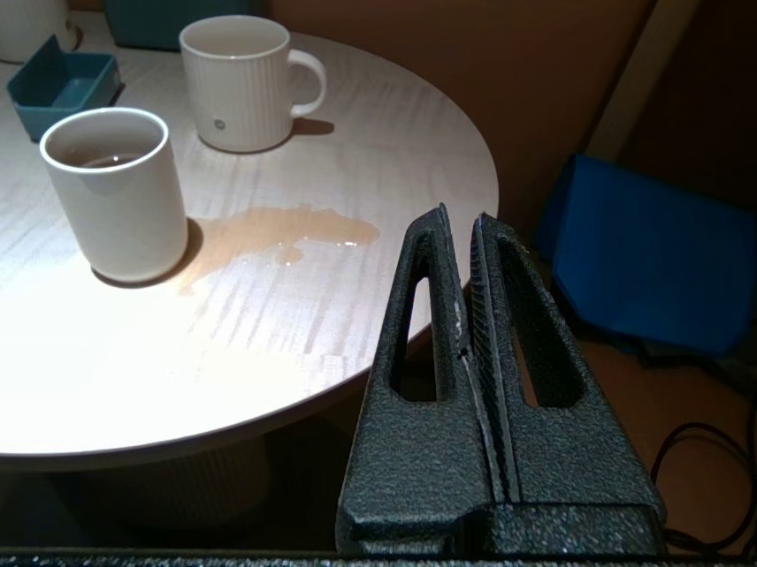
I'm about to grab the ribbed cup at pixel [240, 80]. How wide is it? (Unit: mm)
123 millimetres
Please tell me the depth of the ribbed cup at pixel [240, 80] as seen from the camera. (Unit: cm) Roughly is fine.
48 centimetres
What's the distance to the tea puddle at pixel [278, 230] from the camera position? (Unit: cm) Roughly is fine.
45 centimetres
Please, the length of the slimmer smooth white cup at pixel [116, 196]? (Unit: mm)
119 millimetres
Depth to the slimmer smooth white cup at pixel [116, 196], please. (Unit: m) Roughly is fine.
0.34 metres
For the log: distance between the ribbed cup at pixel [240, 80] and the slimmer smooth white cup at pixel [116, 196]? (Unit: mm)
180 millimetres
